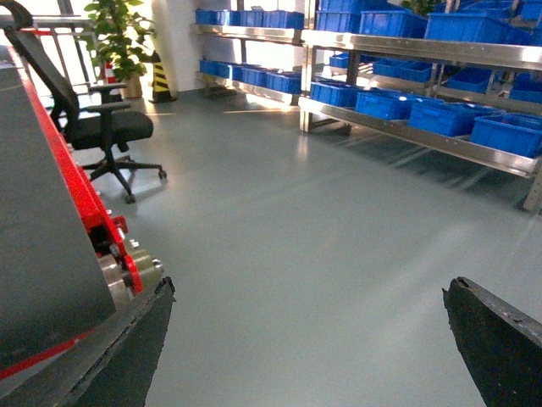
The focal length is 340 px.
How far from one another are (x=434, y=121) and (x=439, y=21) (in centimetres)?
59.8

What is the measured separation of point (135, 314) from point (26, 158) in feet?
2.833

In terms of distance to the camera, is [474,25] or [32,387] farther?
[474,25]

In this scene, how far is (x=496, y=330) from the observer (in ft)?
0.267

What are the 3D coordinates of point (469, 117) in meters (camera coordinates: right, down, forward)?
(1.310, -0.637, 2.318)

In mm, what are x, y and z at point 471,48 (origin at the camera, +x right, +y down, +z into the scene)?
(1093, -915, 1918)

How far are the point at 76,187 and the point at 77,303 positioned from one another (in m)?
0.295

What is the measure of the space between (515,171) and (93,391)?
2369 mm

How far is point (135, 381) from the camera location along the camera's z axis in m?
0.080

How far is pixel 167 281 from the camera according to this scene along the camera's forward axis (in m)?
0.100

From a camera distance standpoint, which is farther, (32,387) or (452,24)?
(452,24)

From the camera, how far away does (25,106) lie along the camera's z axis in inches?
43.74

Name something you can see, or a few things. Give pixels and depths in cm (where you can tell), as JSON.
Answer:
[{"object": "grey floor", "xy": [297, 236]}, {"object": "potted plant", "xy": [118, 38]}, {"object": "office chair", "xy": [105, 132], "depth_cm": 196.6}]

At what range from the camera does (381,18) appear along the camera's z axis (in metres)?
2.288

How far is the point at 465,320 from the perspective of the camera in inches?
3.62

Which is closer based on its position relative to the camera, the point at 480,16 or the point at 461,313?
the point at 461,313

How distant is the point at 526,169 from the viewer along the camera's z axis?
6.281 ft

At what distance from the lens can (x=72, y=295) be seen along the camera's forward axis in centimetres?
41.7
